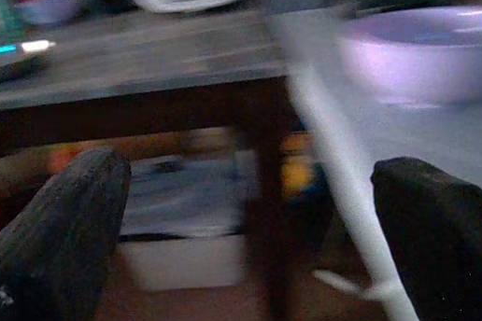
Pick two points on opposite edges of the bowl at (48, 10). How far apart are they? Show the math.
Real size ≈ 13.4 cm
Edges: (21, 16), (83, 4)
Size in pixels = sqrt((83 - 21)^2 + (16 - 4)^2) = 63 px
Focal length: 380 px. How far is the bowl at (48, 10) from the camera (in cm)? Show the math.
Distance = focal length * real size / size in pixels = 380 * 13.4 / 63 = 80.8 cm
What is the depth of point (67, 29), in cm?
65.4
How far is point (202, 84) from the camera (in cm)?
39.8
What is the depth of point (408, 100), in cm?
30.1
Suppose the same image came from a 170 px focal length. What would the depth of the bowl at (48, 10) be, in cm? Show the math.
Distance = focal length * real size / size in pixels = 170 * 13.4 / 63 = 36.2 cm
